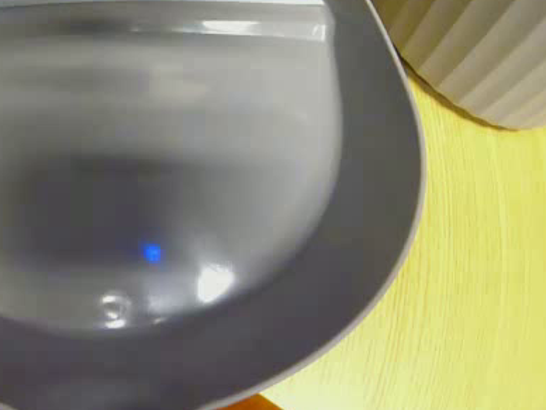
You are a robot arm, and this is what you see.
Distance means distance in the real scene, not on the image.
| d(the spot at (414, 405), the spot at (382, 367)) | 3.1 centimetres |
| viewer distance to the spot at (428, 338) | 20.0 centimetres |
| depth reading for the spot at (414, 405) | 19.0 centimetres |
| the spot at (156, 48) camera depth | 15.6 centimetres |
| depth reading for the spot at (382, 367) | 19.1 centimetres |
